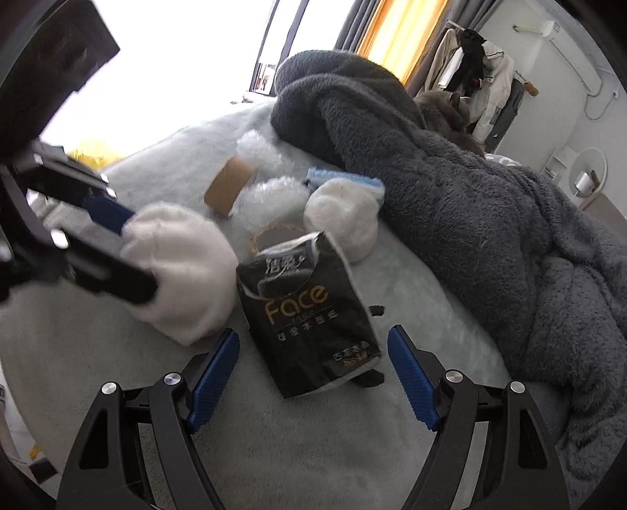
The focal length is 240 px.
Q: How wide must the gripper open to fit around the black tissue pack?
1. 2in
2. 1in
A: 1. 2in
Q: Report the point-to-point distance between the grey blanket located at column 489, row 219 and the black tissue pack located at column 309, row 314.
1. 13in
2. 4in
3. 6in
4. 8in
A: 4. 8in
